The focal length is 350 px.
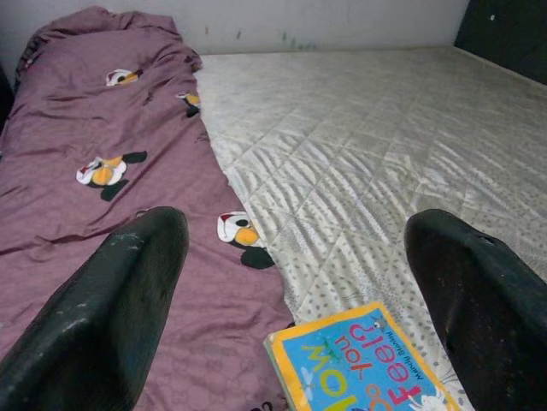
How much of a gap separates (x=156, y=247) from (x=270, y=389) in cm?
34.3

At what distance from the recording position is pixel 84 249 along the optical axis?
1.731 feet

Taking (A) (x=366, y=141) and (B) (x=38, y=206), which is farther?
(A) (x=366, y=141)

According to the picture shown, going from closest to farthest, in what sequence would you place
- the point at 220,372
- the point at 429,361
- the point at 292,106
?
the point at 220,372 < the point at 429,361 < the point at 292,106

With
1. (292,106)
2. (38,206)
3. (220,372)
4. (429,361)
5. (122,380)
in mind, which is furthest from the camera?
(292,106)

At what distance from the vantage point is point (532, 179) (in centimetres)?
79.0

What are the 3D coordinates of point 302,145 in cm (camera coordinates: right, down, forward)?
(6.3, -14.4, 83.1)

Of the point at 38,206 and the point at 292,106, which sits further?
the point at 292,106

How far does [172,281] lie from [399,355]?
0.435 m

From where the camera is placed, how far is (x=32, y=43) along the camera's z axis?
1041 millimetres

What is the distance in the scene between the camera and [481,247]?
0.072m

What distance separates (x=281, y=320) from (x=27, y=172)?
0.568m

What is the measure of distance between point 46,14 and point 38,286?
99.2cm

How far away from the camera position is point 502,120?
1031 mm

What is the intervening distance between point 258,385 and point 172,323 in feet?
0.479

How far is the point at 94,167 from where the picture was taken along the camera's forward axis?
675 mm

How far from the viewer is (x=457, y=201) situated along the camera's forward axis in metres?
0.704

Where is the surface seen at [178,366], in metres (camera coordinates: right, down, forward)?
(-0.101, 0.165, 0.356)

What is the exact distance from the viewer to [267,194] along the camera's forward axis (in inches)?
26.86

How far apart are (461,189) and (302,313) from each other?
47.4cm

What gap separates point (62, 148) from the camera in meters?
0.716

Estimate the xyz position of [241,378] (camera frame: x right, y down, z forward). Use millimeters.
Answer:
(-36, 177, 355)

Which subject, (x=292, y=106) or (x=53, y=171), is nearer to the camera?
(x=53, y=171)
